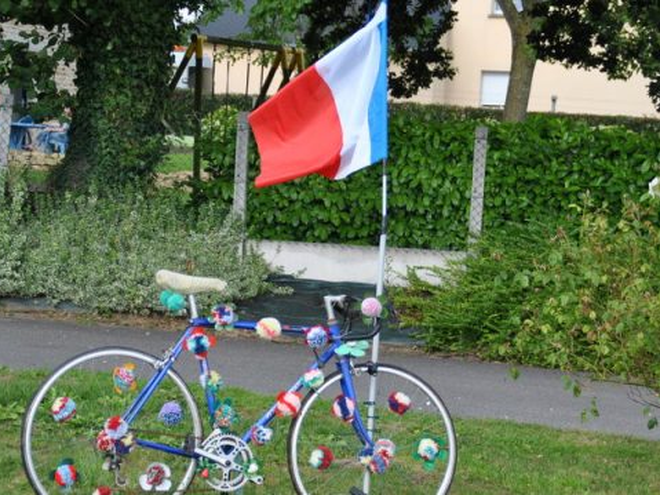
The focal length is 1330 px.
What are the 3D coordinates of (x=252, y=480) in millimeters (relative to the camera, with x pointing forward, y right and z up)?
(5693, -330, -995)

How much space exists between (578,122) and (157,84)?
403 centimetres

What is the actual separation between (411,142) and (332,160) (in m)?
6.28

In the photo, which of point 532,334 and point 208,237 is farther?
point 208,237

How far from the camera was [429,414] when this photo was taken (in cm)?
603

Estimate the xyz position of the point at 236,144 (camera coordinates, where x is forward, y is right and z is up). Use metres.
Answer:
(12.73, -0.89, 0.99)

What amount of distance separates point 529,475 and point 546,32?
8062mm

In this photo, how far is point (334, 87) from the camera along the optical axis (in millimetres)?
6278

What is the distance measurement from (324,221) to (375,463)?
6939mm

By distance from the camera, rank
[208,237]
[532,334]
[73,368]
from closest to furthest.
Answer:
[73,368]
[532,334]
[208,237]

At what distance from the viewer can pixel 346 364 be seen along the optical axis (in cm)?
584

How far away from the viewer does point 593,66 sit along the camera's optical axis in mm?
14252

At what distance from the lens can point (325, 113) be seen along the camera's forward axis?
6289mm

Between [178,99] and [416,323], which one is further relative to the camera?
[178,99]

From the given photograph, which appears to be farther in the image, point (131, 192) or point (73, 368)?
point (131, 192)

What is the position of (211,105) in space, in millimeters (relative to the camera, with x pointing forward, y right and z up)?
(14872, -1323, 1584)

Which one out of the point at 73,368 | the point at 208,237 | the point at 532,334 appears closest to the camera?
the point at 73,368

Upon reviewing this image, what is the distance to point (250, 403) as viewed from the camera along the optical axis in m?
7.97

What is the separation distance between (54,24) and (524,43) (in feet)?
16.6

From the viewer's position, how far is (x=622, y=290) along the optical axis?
22.0 feet

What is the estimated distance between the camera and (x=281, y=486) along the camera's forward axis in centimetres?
630

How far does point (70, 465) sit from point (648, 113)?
3111 cm

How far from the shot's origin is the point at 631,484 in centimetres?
676
